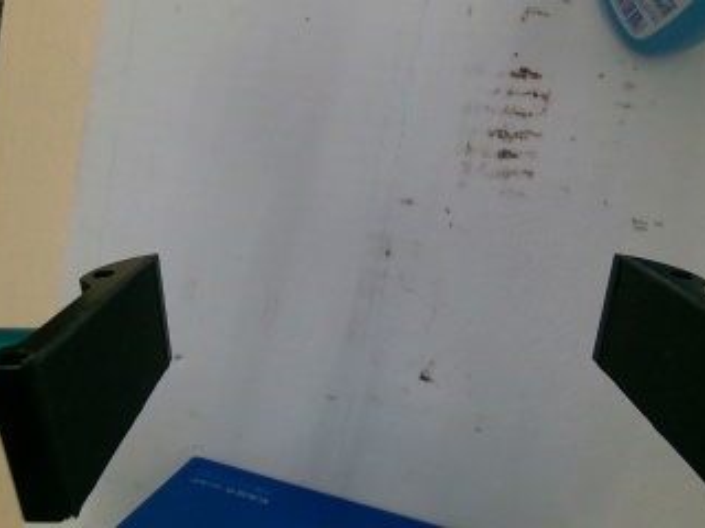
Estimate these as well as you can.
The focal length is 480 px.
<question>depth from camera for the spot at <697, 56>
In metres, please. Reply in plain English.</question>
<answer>Its depth is about 0.255m.</answer>
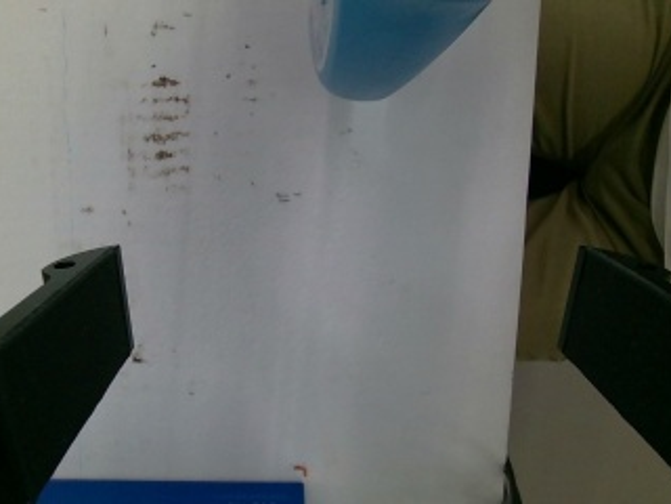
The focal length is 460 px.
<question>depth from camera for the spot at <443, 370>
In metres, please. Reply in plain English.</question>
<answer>Its depth is about 0.318m.</answer>
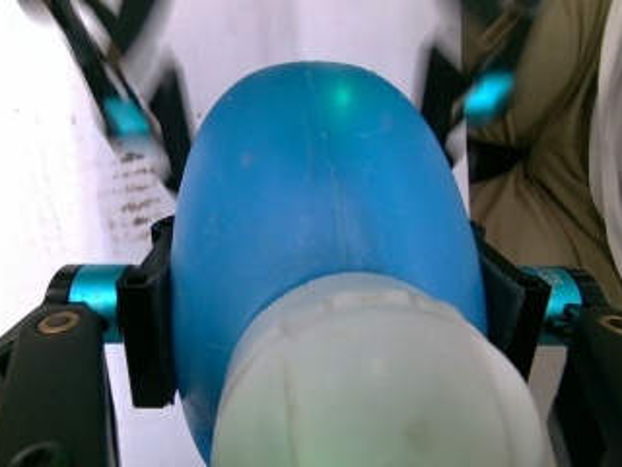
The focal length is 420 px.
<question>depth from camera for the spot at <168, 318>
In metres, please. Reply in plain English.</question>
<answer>Its depth is about 0.084m.</answer>
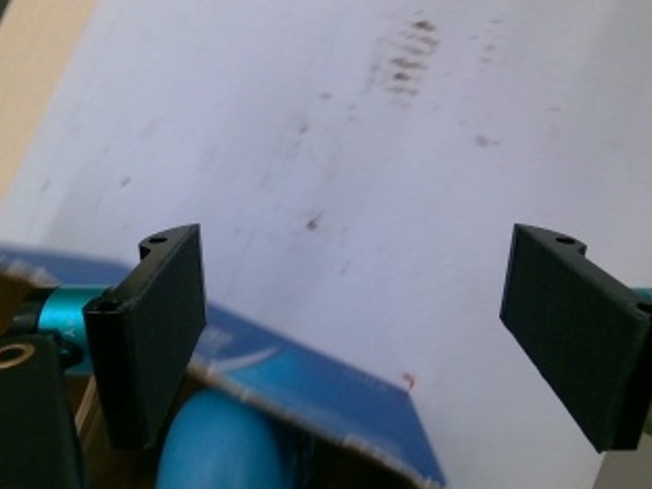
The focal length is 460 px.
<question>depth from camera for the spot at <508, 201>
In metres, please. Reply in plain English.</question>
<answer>Its depth is about 0.342m.</answer>
